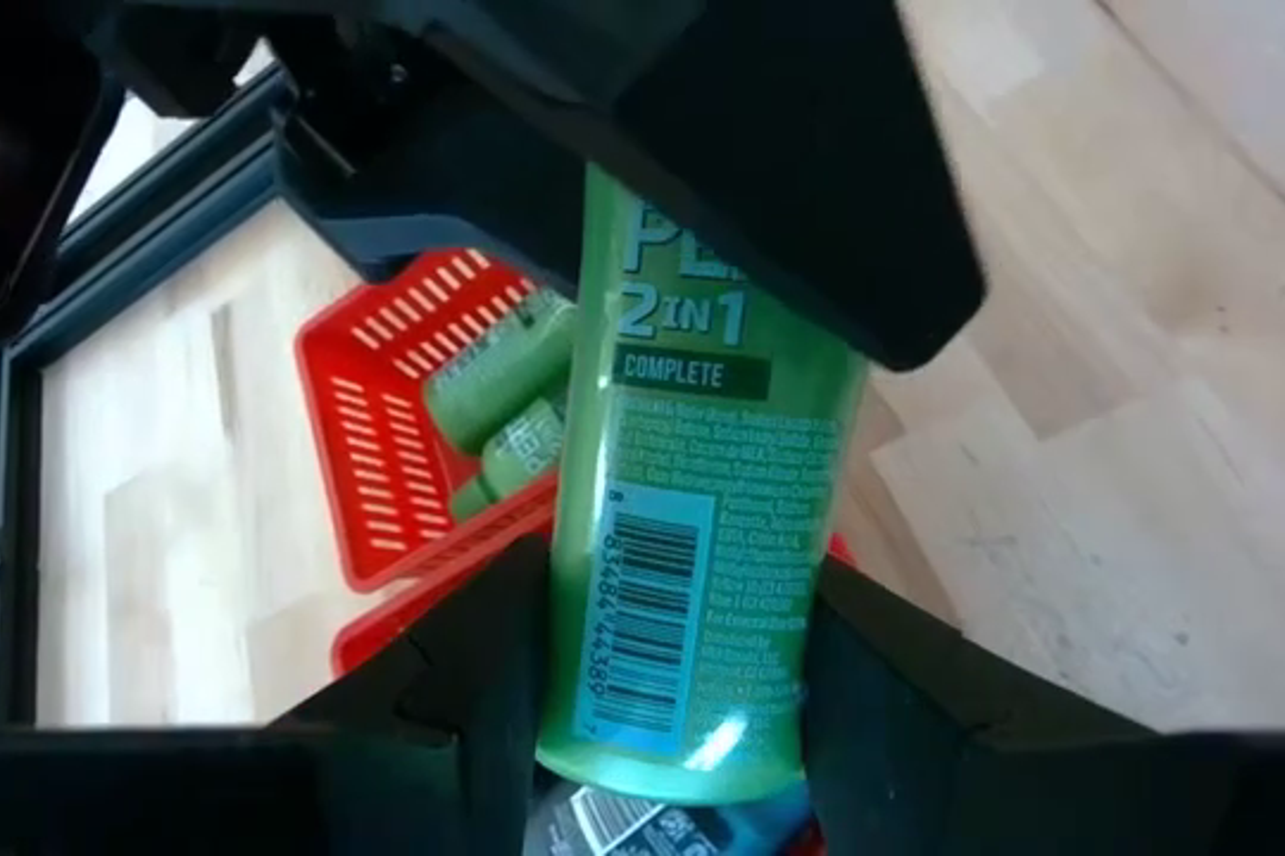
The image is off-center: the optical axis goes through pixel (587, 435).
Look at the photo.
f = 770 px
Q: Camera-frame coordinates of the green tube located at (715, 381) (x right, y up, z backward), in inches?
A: (0.5, 0.2, -3.2)
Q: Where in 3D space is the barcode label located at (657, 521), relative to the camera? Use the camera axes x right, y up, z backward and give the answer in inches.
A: (0.3, -0.4, -3.2)
